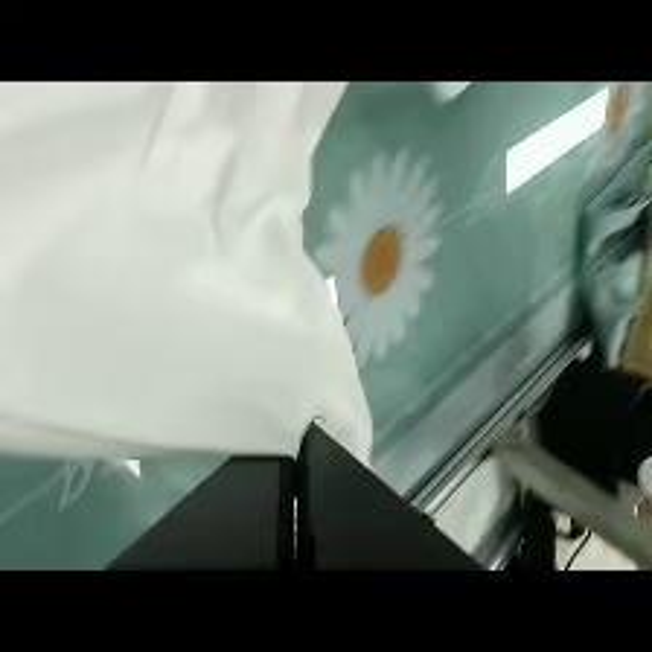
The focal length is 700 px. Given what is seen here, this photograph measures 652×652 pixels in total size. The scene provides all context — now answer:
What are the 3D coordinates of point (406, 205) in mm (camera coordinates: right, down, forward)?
(60, -78, 414)

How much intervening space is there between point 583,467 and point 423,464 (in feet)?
0.534

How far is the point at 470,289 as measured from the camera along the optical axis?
1.650 feet

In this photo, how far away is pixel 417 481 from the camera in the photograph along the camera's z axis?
20.47 inches

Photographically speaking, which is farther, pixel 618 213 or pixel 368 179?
pixel 618 213

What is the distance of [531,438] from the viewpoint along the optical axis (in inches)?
23.42

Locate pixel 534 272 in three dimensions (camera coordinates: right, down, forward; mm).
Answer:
(188, -53, 570)

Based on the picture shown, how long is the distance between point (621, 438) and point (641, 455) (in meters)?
0.020

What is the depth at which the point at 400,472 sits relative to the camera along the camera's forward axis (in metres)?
0.500

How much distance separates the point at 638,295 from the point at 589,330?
56 mm

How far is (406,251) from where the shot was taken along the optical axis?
16.93 inches

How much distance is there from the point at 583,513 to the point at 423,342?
0.577 ft

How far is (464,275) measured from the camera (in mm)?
490

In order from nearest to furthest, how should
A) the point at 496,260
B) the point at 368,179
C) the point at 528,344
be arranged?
the point at 368,179 → the point at 496,260 → the point at 528,344

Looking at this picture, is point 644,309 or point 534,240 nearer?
point 534,240

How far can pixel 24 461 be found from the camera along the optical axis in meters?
0.287

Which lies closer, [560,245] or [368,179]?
[368,179]

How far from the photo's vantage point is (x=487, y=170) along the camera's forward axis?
0.467m

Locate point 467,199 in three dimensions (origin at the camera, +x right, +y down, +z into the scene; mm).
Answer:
(108, -91, 461)

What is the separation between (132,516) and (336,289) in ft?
0.532

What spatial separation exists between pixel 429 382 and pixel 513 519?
0.237m

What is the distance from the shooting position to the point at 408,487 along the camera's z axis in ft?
1.685

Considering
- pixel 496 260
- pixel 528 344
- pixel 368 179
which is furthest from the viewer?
pixel 528 344
